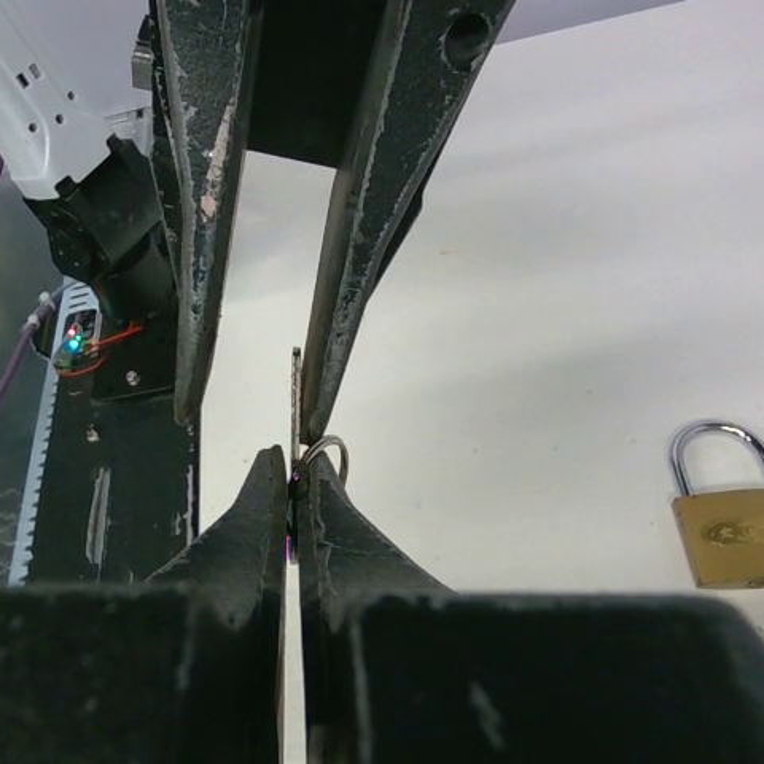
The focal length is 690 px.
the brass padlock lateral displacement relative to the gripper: right: 24 cm
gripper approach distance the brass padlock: 9 cm
